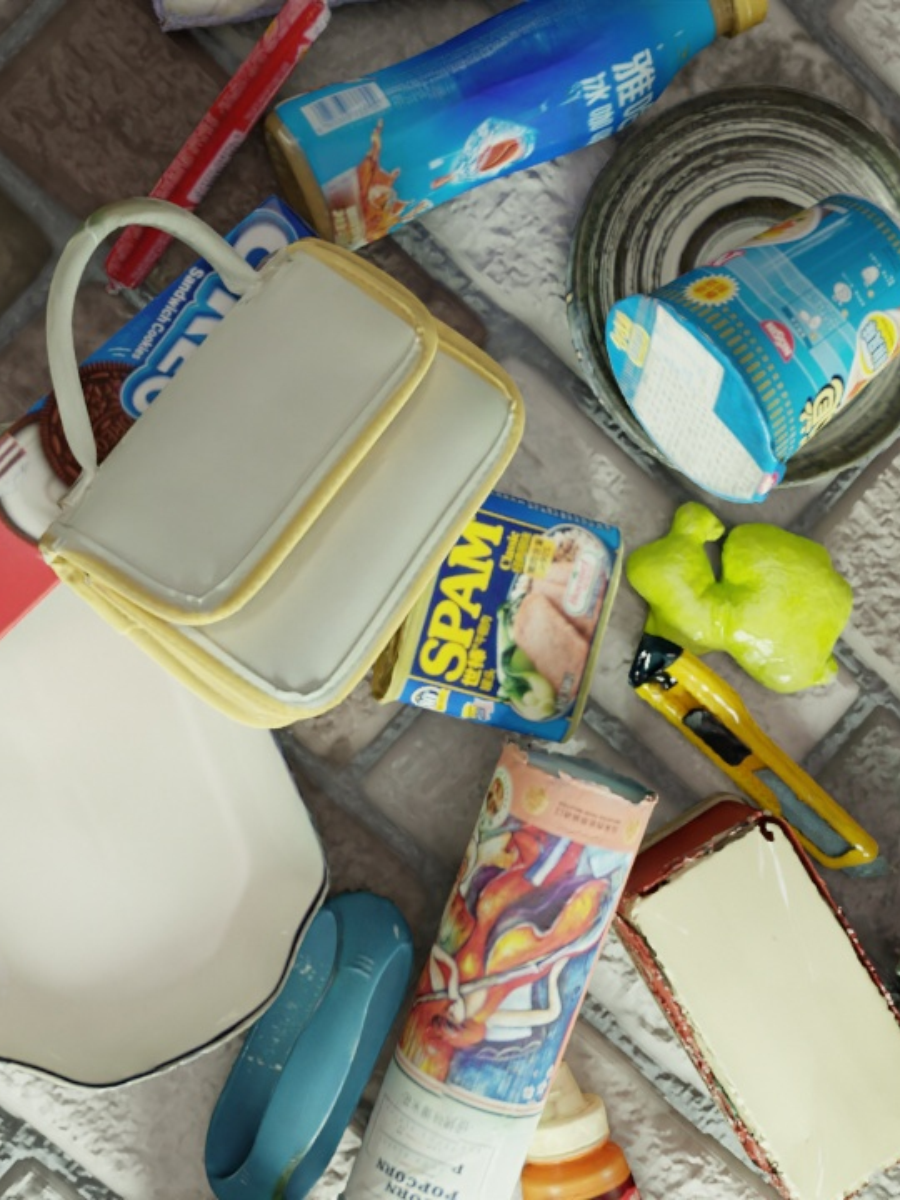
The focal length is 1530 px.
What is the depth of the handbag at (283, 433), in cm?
55.8
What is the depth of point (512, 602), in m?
0.625
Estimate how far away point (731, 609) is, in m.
0.669
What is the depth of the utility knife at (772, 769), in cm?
68.8
